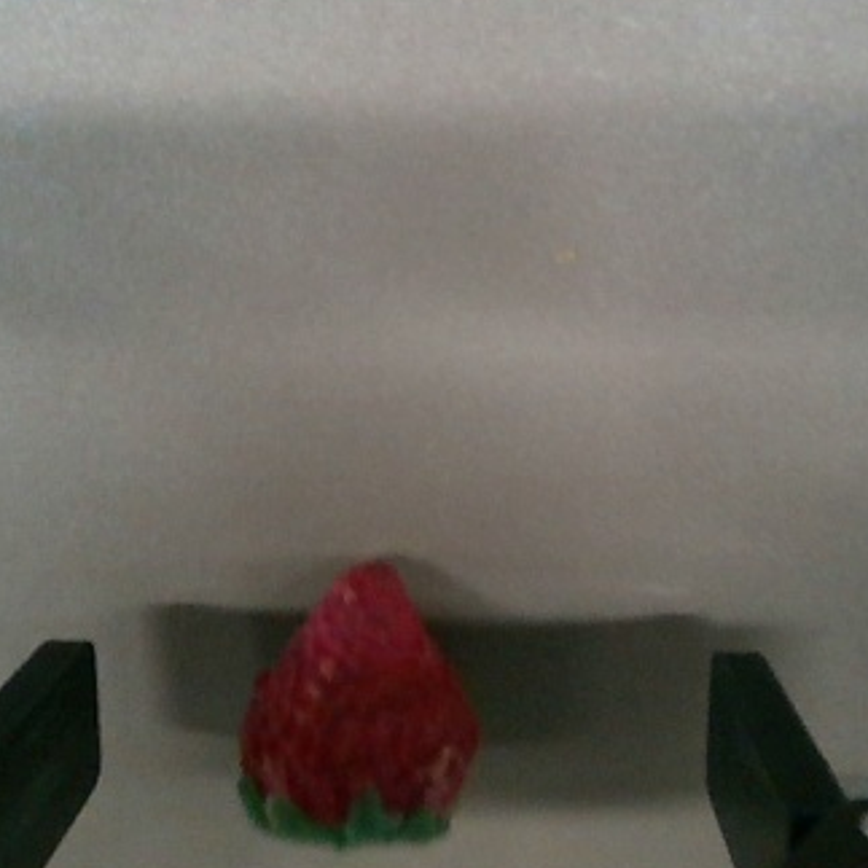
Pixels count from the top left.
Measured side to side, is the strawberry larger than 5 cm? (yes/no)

No

